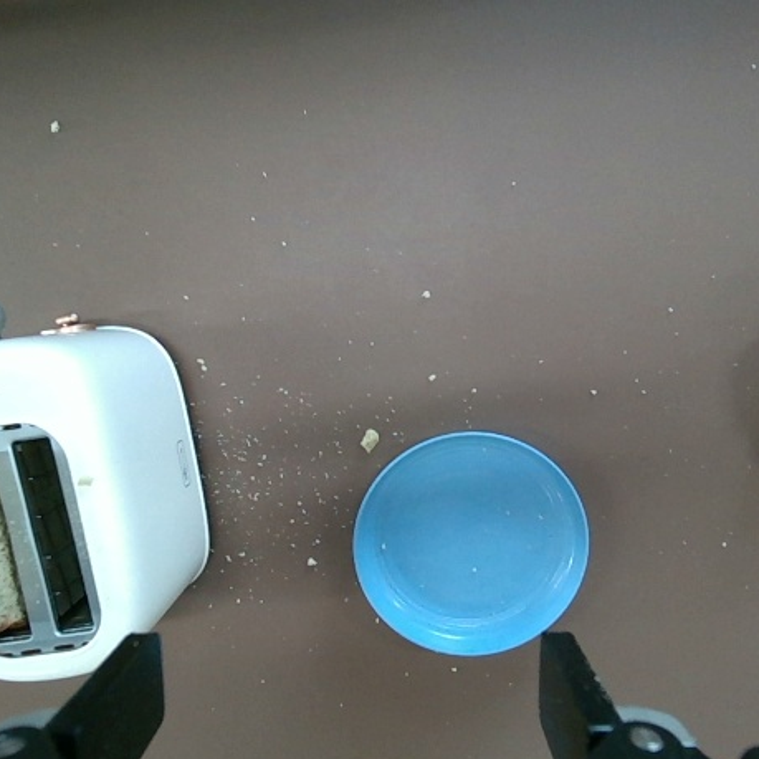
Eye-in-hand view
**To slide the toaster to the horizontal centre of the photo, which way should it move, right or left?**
right

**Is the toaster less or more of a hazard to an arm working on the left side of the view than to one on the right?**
more

